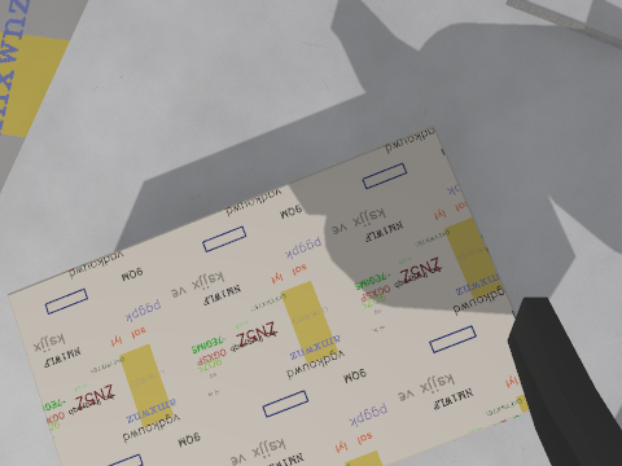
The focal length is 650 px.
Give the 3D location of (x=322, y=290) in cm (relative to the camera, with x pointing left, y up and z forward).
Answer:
(-0.4, -1.9, 21.8)

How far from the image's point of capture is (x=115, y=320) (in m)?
0.221

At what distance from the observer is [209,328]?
219mm

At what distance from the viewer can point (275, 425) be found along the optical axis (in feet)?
0.701

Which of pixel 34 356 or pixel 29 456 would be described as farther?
pixel 29 456

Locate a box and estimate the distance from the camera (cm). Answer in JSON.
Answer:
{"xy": [284, 328], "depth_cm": 21.8}

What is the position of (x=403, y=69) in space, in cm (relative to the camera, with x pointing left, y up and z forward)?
(-4.4, 7.8, 30.9)

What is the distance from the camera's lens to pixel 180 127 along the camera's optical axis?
1.021 feet

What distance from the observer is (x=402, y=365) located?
21.4 cm

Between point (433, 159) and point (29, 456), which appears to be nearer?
point (433, 159)

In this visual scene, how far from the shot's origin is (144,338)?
22.0cm

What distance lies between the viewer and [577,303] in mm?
291

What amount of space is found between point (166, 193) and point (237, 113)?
51mm

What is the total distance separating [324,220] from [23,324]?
0.110m

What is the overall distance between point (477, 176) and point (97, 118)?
7.22 inches

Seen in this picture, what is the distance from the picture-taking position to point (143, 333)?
0.220m

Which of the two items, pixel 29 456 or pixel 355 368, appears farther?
pixel 29 456
